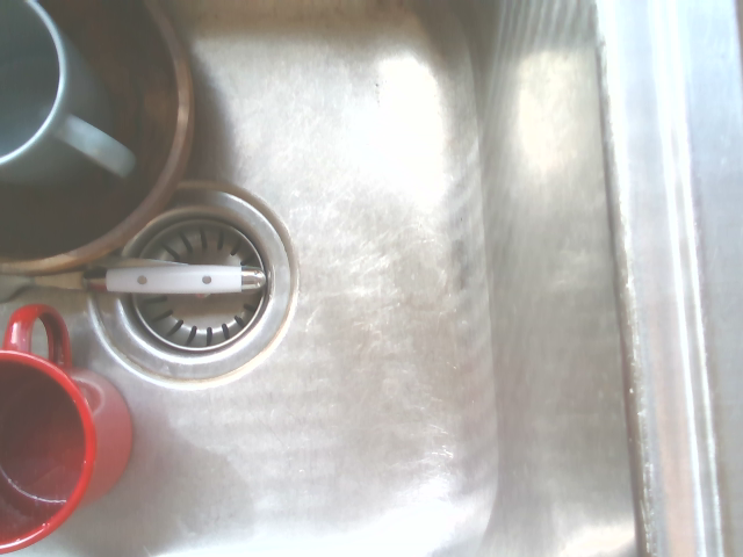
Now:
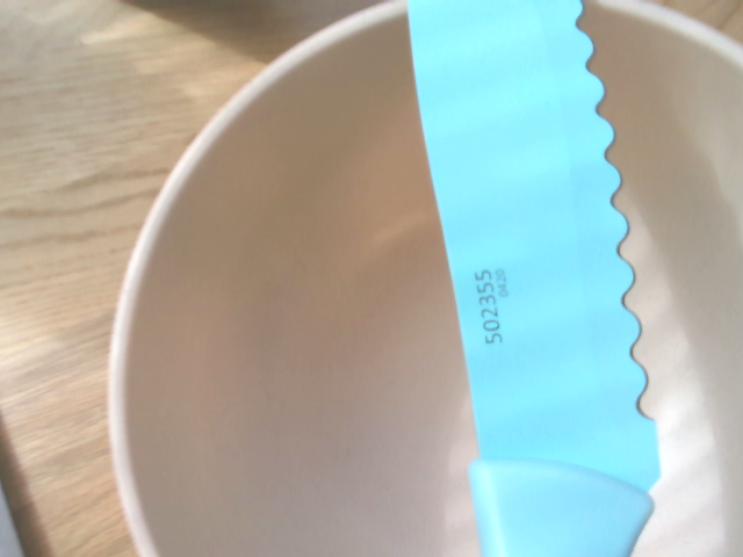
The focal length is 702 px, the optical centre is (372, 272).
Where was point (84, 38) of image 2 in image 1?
out of view
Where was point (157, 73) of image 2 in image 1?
out of view
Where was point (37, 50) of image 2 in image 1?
out of view
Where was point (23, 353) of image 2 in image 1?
out of view
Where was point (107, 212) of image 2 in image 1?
out of view
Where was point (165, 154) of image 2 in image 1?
out of view
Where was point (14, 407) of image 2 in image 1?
out of view
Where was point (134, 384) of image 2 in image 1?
out of view
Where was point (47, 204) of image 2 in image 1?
out of view
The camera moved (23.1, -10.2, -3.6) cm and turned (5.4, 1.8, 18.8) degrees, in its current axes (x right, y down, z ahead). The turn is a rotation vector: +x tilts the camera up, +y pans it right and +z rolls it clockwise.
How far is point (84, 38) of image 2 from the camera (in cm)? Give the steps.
In image 1: out of view, so can't triangulate
Depth by eye ≈ 28.8 cm
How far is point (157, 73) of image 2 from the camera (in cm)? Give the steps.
In image 1: out of view, so can't triangulate
Depth by eye ≈ 28.7 cm
